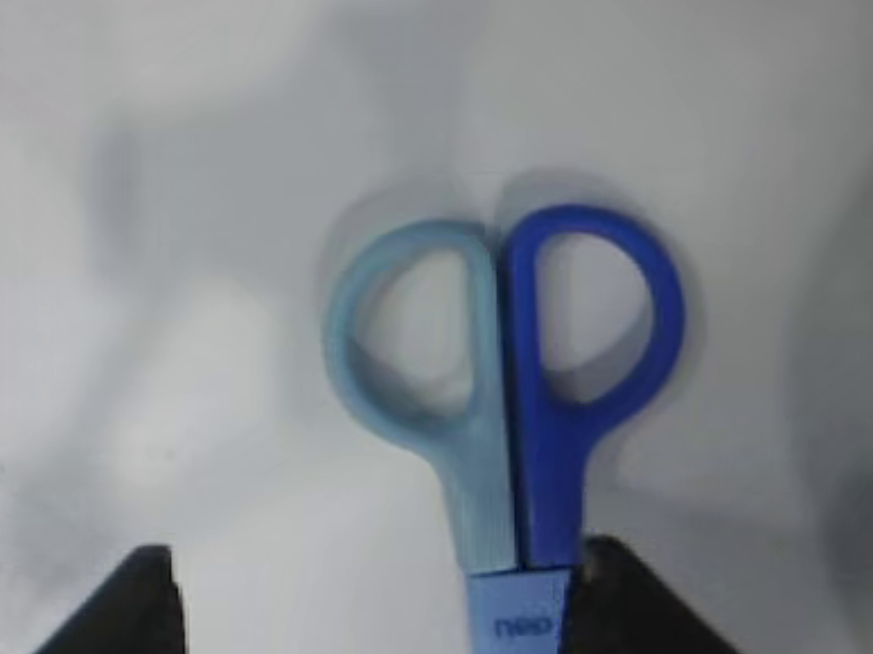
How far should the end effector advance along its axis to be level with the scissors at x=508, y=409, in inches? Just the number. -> 1.8
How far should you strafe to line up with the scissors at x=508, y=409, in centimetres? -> right 2.2
